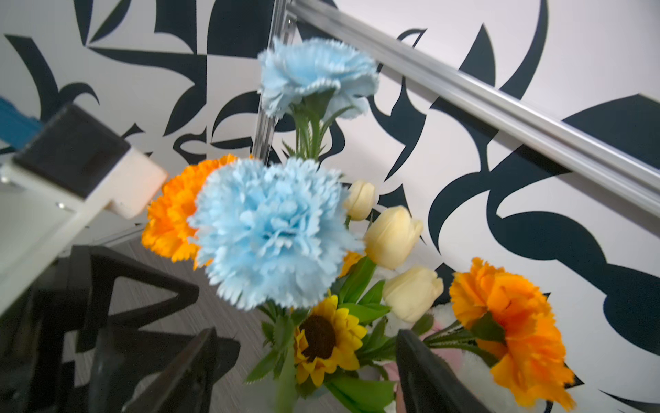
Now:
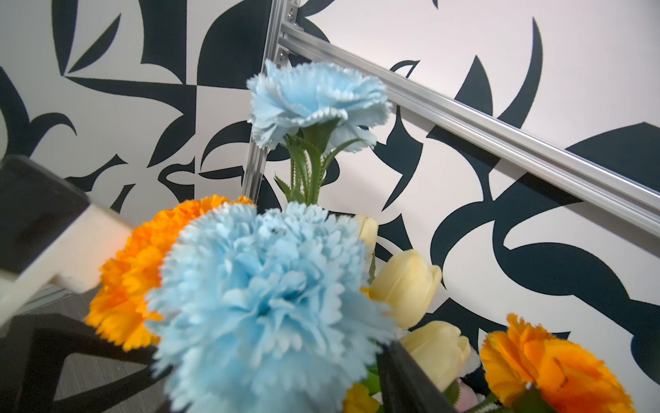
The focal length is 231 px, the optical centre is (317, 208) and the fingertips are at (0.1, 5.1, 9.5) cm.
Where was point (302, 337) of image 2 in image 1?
[292, 242]
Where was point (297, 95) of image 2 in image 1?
[299, 68]
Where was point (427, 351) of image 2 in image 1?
[406, 287]
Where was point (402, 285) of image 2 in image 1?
[388, 232]
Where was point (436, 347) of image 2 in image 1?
[414, 284]
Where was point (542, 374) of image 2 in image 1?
[491, 298]
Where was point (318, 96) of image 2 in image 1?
[316, 69]
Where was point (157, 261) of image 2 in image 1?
[191, 199]
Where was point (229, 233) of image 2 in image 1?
[242, 178]
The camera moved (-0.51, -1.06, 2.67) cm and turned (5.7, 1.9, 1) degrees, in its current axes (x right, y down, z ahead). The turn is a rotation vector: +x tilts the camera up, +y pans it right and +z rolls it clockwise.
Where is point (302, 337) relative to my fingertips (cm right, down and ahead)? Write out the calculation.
Match in image 1: (292, 242)
Lens distortion: small
Without the rotation = (292, 242) rotated by (-5.7, -1.9, -1) degrees = (284, 267)
Parallax in y = 267 - 337 = -70 px
Pixels from centre = 267 - 208 = 59 px
Depth = (focal length * move down - pixels from centre * move ahead) / parallax = (231 * (-1.06) - 59 * 2.67) / (-70) = (-244.86 - 157.53) / (-70) = -402.39 / (-70) = 5.7 cm
Right of the camera ≈ -0.4 cm
Down from the camera ≈ 3.0 cm
Offset = (right, down, depth) - fingertips = (-0.4, 3.0, 5.7) - (0.1, 5.1, 9.5) = (-0.5, -2.1, -3.8) cm
Is that point where the fingertips would close? no
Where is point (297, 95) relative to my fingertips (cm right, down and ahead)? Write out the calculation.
Match in image 1: (299, 68)
Lens distortion: small
Without the rotation = (299, 68) rotated by (-5.7, -1.9, -1) degrees = (290, 98)
Parallax in x = 290 - 297 = -7 px, too small to triangulate
Estimated depth ≈ 9.3 cm
Right of the camera ≈ -0.8 cm
Down from the camera ≈ -4.3 cm
Offset = (right, down, depth) - fingertips = (-0.8, -4.3, 9.3) - (0.1, 5.1, 9.5) = (-0.9, -9.4, -0.2) cm
Is that point where the fingertips would close? no
